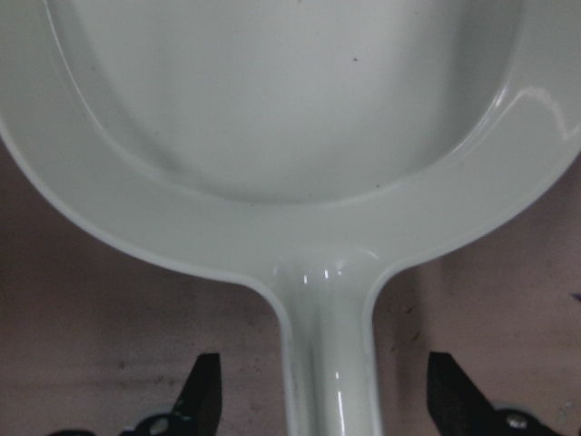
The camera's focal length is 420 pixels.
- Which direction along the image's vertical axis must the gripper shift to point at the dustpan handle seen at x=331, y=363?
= up
